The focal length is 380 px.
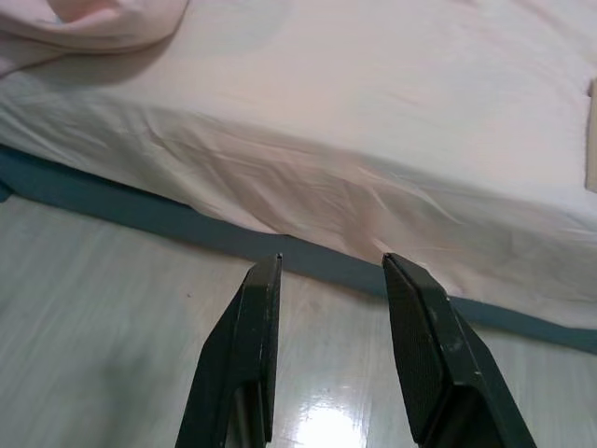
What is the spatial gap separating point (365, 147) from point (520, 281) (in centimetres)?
32.1

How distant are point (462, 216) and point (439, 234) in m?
0.04

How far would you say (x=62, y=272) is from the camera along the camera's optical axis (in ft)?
2.56

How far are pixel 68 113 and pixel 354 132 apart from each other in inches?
14.02

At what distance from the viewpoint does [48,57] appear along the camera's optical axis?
1.409 ft

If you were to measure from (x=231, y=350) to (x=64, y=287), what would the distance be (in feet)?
2.74

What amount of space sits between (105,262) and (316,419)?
20.67 inches

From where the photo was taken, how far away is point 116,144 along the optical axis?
1.633 ft

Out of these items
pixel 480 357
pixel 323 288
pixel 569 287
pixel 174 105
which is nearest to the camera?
pixel 480 357

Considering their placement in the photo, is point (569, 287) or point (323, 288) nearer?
point (569, 287)

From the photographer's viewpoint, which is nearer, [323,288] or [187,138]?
[187,138]

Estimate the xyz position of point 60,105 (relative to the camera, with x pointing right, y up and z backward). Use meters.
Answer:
(-0.293, 0.141, -0.466)

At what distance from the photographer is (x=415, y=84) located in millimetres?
514

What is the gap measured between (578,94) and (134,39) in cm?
59.0

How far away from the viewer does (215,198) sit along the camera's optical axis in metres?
0.55

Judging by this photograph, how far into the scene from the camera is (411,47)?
54.4 centimetres

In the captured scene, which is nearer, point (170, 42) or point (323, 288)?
point (170, 42)

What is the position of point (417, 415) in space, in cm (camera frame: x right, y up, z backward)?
(2.5, -4.1, -8.0)

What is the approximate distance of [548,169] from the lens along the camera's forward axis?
18.86 inches

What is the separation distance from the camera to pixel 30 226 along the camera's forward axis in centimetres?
82.0

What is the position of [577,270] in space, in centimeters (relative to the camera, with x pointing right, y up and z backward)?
(37.7, -6.6, -51.3)

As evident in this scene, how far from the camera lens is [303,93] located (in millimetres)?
483

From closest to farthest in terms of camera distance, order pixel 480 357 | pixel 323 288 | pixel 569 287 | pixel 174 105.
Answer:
pixel 480 357
pixel 174 105
pixel 569 287
pixel 323 288
